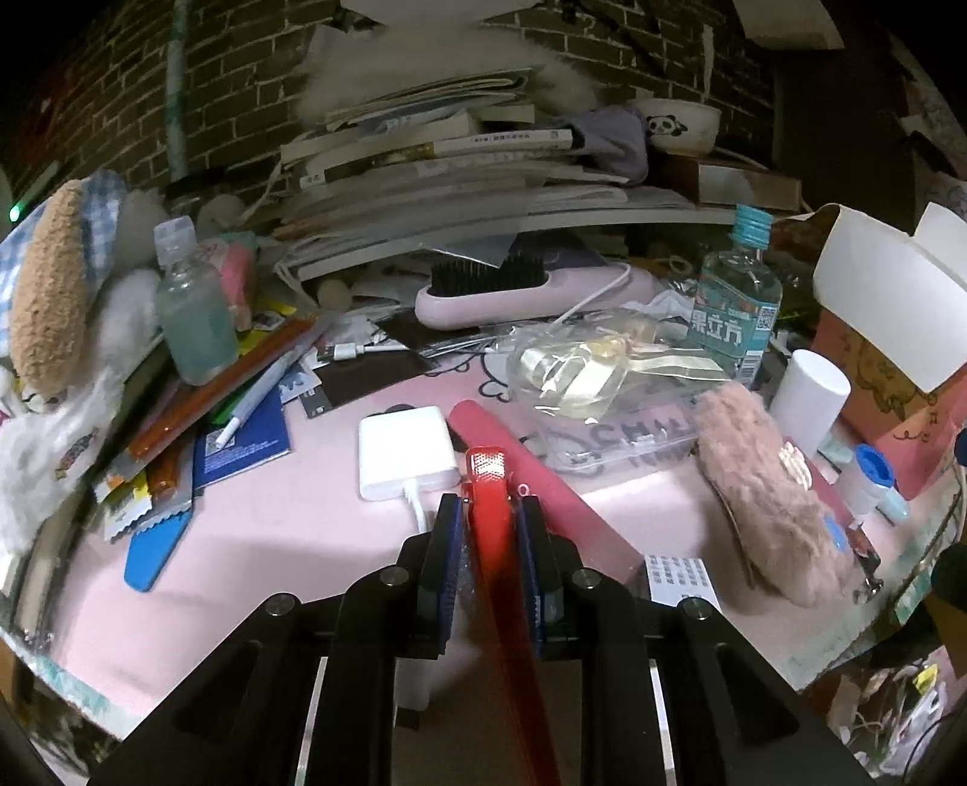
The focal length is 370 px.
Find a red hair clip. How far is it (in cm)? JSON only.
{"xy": [486, 468], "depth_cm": 13.2}
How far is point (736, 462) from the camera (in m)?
0.120
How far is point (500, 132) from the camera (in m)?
0.258
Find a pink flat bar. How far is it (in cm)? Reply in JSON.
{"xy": [526, 459], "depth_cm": 14.3}
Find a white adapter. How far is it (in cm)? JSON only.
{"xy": [405, 450], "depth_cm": 15.2}
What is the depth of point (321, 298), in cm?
26.7
